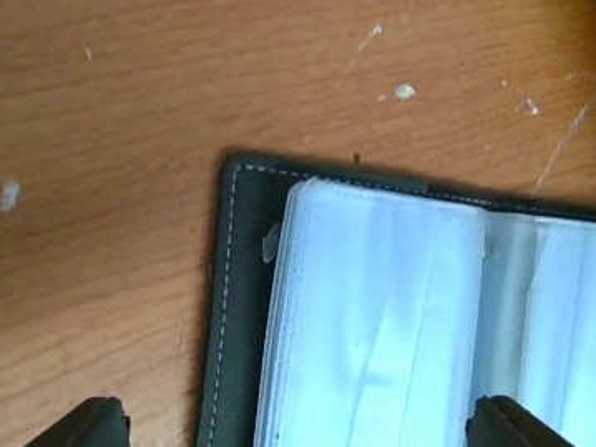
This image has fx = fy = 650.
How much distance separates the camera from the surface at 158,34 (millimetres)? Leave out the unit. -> 143
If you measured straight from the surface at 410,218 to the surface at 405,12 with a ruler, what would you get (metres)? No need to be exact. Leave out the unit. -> 0.06
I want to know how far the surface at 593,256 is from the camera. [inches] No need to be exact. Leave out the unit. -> 8
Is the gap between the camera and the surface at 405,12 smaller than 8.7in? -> Yes
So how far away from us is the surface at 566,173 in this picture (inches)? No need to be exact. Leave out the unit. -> 8
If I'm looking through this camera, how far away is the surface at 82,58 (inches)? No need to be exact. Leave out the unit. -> 5
